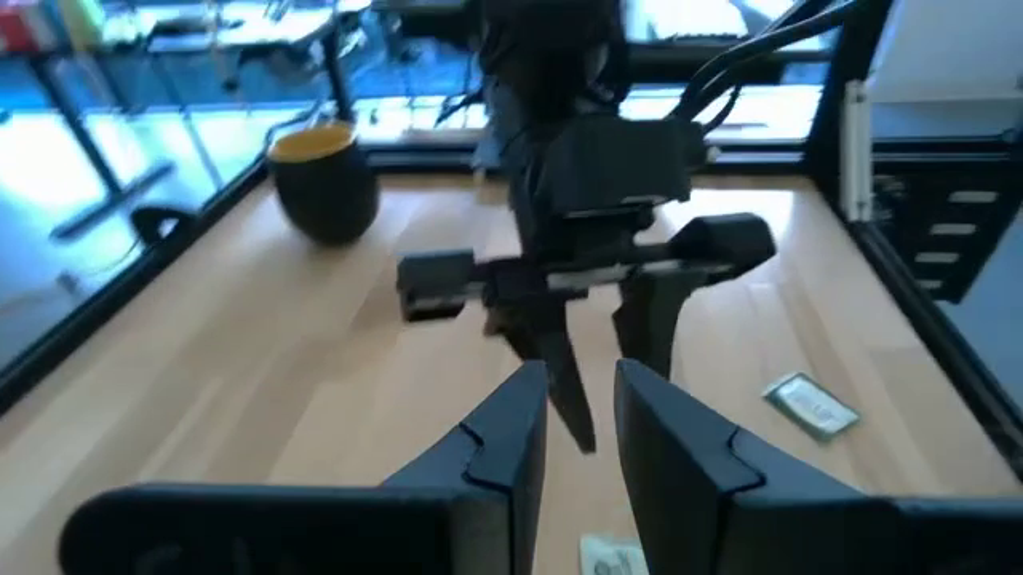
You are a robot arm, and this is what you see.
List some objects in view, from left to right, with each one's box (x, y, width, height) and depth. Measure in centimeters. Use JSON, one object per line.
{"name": "black cup", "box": [267, 123, 112, 123], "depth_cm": 51.2}
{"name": "green white packet", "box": [764, 372, 96, 70], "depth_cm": 36.6}

